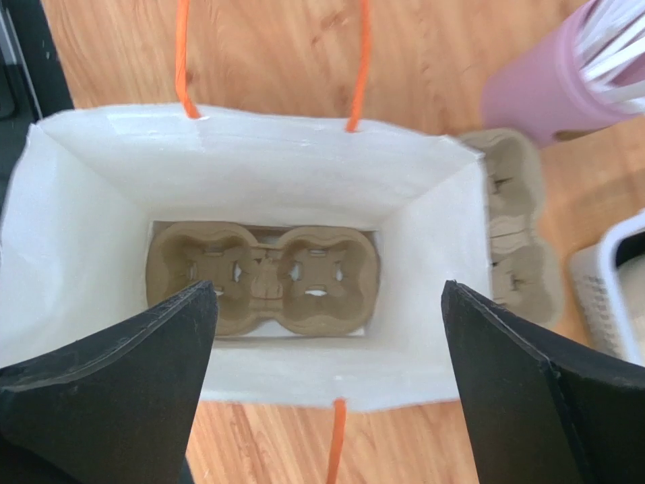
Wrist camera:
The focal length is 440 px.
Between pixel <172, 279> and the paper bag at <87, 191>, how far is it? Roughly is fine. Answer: 13 centimetres.
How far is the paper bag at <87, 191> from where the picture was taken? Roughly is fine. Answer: 24 centimetres.
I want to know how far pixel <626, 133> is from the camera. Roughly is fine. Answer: 53 centimetres.
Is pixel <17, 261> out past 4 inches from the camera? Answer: Yes.
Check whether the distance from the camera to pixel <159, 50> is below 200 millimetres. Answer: No.
